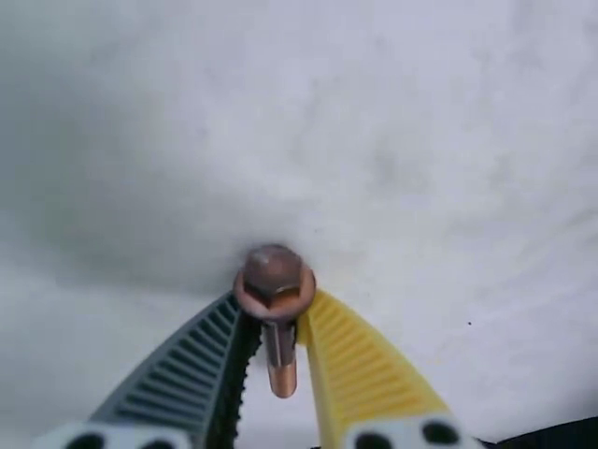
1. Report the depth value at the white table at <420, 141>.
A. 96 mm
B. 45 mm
A.
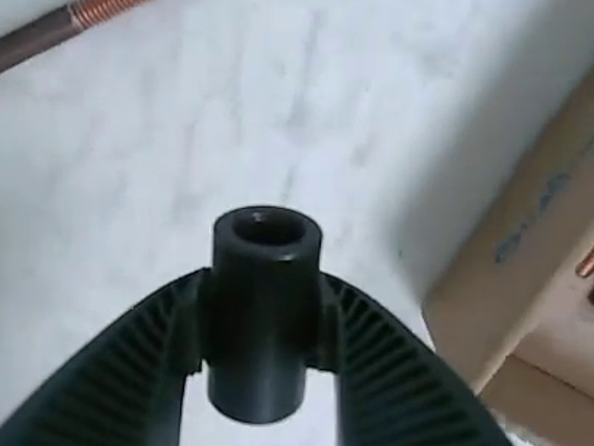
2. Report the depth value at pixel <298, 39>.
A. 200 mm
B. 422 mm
A.
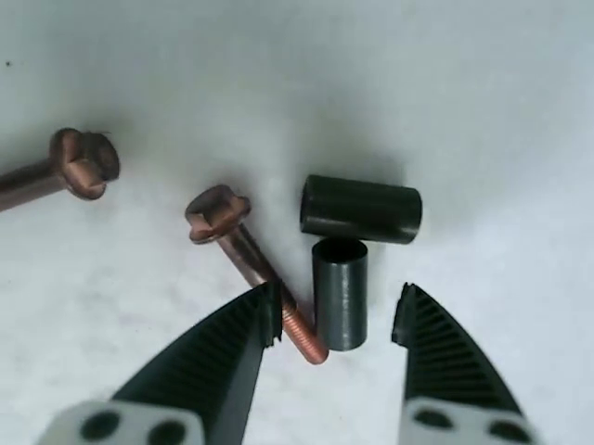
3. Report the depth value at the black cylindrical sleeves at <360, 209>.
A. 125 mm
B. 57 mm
A.
